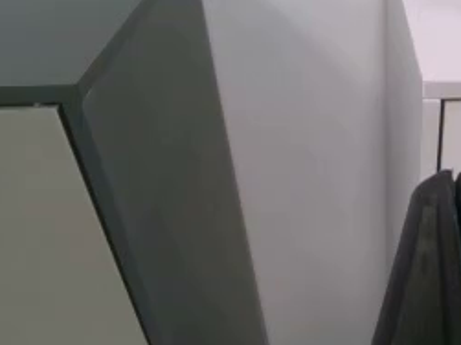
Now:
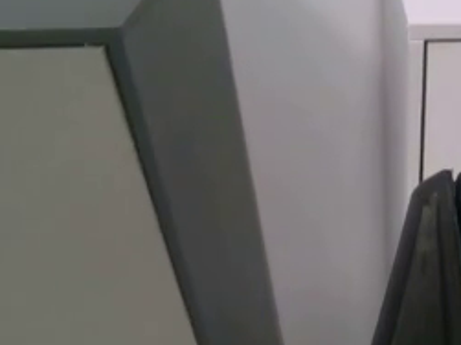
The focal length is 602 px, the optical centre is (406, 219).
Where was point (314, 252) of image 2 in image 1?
[312, 289]
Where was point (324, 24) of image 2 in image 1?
[322, 53]
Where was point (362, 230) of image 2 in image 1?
[363, 266]
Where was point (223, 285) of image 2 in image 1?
out of view
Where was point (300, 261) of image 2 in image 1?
[296, 298]
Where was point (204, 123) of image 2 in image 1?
[188, 171]
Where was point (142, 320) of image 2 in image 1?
out of view
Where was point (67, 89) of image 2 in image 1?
[14, 157]
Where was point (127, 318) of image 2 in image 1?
out of view
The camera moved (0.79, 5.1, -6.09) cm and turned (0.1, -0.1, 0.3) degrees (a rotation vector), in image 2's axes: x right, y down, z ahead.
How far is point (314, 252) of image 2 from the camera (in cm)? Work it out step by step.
In image 1: (312, 289)
Lens distortion: small
Corrected for the turn = (312, 289) rotated by (-0.1, 0.1, -0.3) degrees = (313, 291)
Shift in y = 291 - 252 = 39 px
Pixels from centre = 291 - 219 = 72 px
Depth = (focal length * move down - pixels from centre * move ahead) / shift = (602 * 5.1 - 72 * (-6.09)) / 39 = (3070.2 - (-438.48)) / 39 = 3508.68 / 39 = 90.0 cm
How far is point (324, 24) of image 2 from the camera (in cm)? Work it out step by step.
In image 1: (322, 53)
Lens distortion: small
Corrected for the turn = (322, 53) rotated by (-0.1, 0.1, -0.3) degrees = (322, 55)
Shift in y = 55 - 24 = 31 px
Pixels from centre = 55 - 219 = -164 px
Depth = (focal length * move down - pixels from centre * move ahead) / shift = (602 * 5.1 - (-164) * (-6.09)) / 31 = (3070.2 - 998.76) / 31 = 2071.44 / 31 = 66.8 cm
